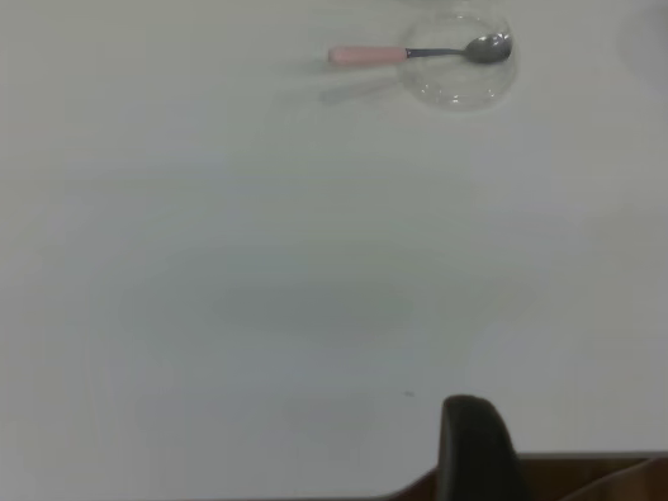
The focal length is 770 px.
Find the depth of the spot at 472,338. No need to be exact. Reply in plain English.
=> From the viewpoint of this photo, the spot at 472,338 is 49 centimeters away.
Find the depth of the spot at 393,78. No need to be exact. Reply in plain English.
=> From the viewpoint of this photo, the spot at 393,78 is 57 centimeters away.
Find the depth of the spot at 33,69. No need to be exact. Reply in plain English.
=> From the viewpoint of this photo, the spot at 33,69 is 57 centimeters away.
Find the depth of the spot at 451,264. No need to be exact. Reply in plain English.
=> From the viewpoint of this photo, the spot at 451,264 is 51 centimeters away.
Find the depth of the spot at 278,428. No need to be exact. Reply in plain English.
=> From the viewpoint of this photo, the spot at 278,428 is 46 centimeters away.
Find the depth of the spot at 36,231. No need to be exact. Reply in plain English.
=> From the viewpoint of this photo, the spot at 36,231 is 51 centimeters away.
